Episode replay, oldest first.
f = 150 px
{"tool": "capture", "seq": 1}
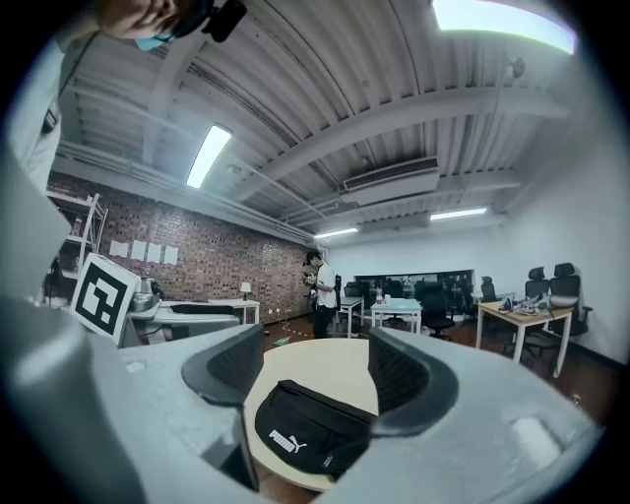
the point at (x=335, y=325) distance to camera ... 3.66 m
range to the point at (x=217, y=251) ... 2.58 m
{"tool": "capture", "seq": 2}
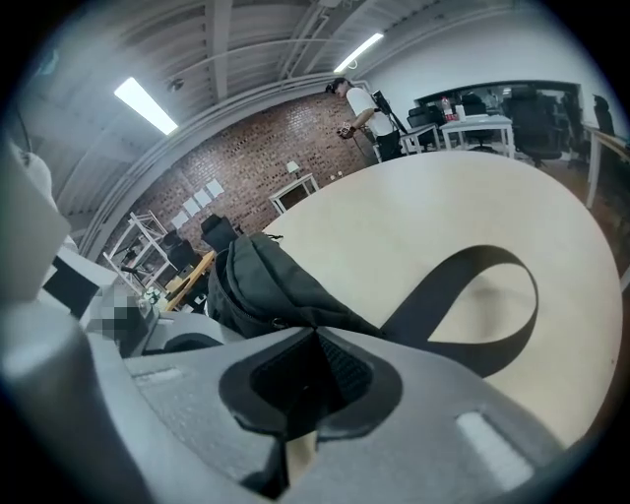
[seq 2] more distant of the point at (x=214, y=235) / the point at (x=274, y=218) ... The point at (x=274, y=218)
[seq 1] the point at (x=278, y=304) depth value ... 3.70 m
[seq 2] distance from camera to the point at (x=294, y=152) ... 2.69 m
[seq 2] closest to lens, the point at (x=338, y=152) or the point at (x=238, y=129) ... The point at (x=238, y=129)
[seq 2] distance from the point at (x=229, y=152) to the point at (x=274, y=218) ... 1.53 m
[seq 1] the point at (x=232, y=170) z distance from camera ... 1.46 m
